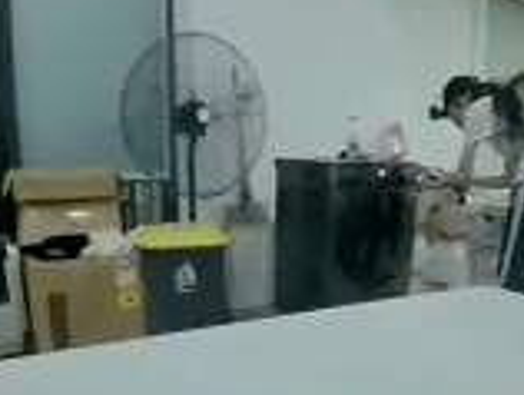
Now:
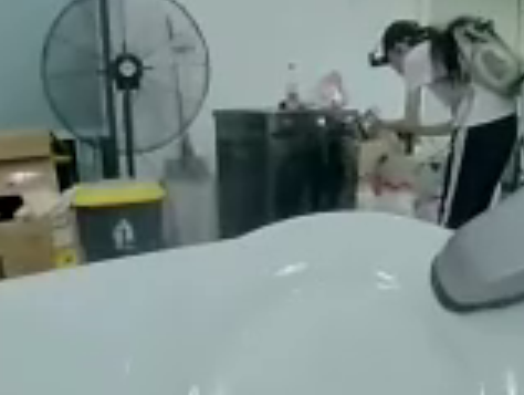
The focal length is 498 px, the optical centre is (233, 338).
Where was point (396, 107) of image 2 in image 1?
[451, 158]
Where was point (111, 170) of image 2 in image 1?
[171, 213]
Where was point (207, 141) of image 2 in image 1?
[267, 187]
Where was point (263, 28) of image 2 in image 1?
[324, 78]
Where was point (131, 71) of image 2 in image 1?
[205, 118]
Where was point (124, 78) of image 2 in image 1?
[197, 124]
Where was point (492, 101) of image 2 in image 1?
out of view
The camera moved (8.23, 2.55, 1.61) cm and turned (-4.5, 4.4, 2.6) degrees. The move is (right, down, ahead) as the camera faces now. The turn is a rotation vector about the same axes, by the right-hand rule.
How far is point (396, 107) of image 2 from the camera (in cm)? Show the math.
In image 1: (451, 158)
Lens distortion: too large to triangulate
Estimated depth ≈ 338.4 cm
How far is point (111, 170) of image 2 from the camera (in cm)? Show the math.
In image 1: (171, 213)
Lens distortion: too large to triangulate
Estimated depth ≈ 292.2 cm
